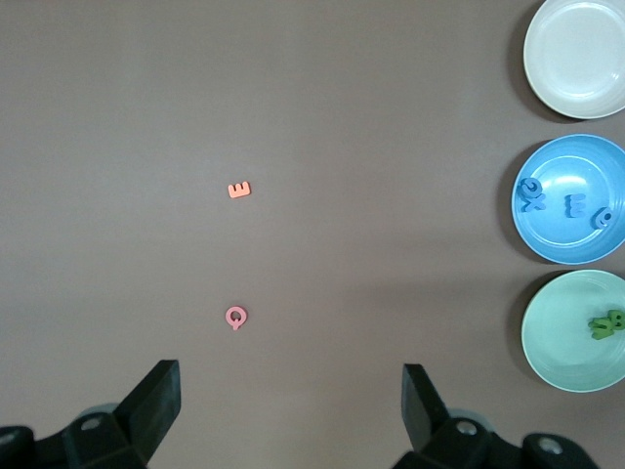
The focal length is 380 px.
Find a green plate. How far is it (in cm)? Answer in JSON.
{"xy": [579, 331], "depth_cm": 61.2}
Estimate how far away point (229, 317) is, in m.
0.613
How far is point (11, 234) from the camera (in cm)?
61.0
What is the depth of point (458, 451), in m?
0.095
